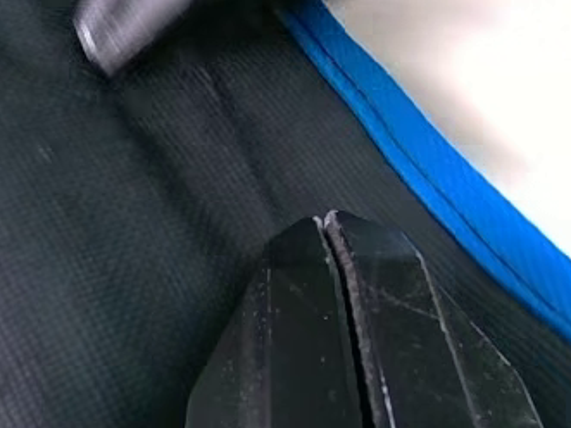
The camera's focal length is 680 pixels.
Prompt: What's the depth to point [447, 244], in cm? Round it. Write numbers in words.
Response: eleven centimetres

Prompt: What's the distance to point [325, 147] from the camera position, in cm? Round it. Write numbers in words.
Response: eleven centimetres

Prompt: Camera-to-point [118, 420] range, in cm? Round it. Write numbers in words.
Response: eight centimetres

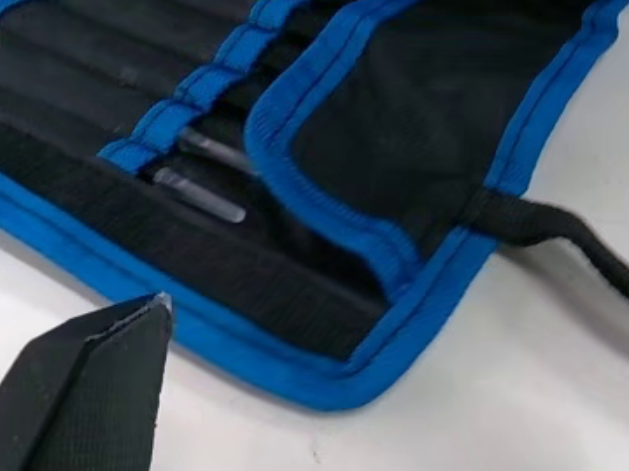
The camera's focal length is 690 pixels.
Prompt: What's the depth to point [423, 34], in cm? Round it. Write numbers in words.
Response: twenty centimetres

Prompt: What's the distance to point [496, 317] from the camera position, in cm? Round it. Write numbers in words.
Response: fifteen centimetres

Prompt: Camera-to-point [367, 158] range, in cm? Round it. Write numbers in words.
Response: eighteen centimetres

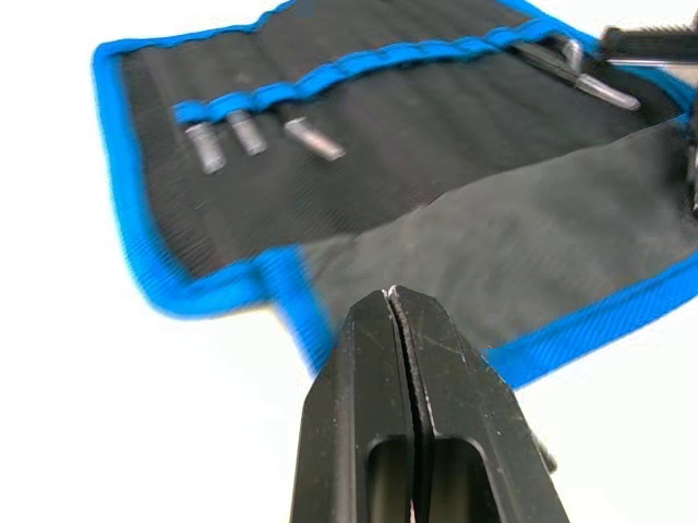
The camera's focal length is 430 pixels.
Prompt: What's the depth to point [130, 271], in cm? Round it. Write numbers in words.
Response: thirteen centimetres

Prompt: What's the distance to point [147, 411] from the camera position, in cm? Round it. Write numbers in words.
Response: ten centimetres

Prompt: Camera-to-point [188, 161] range, in cm? Round it. Write numbers in words.
Response: sixteen centimetres

